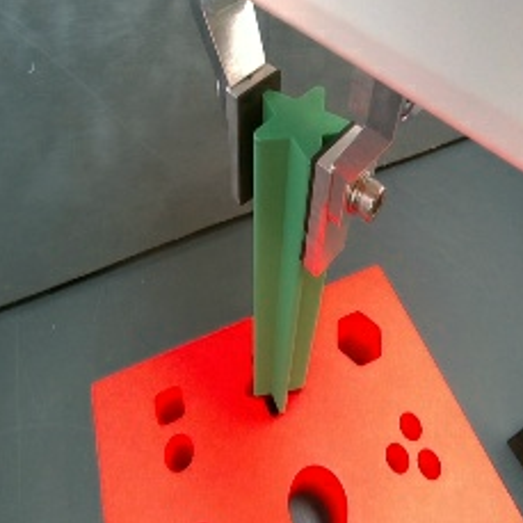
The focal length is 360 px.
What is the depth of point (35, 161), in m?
0.308
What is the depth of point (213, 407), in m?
0.236
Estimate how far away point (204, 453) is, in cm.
22.2
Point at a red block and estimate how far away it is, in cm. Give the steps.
Position in the image: (375, 432)
Endpoints: (97, 423), (467, 423)
Size in the image = 467 - 97 = 370 px
Physical size ~ 24.2 cm
Depth = focal length * physical size / size in the image = 360 * 24.2 / 370 = 23.5 cm
